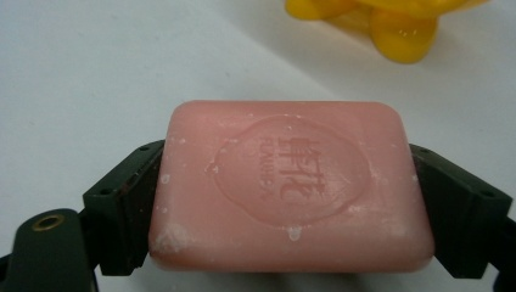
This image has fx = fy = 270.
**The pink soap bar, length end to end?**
My estimate is 2.9 inches.

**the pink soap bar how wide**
Approximately 1.9 inches.

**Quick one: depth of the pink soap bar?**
Somewhere near 2.8 inches.

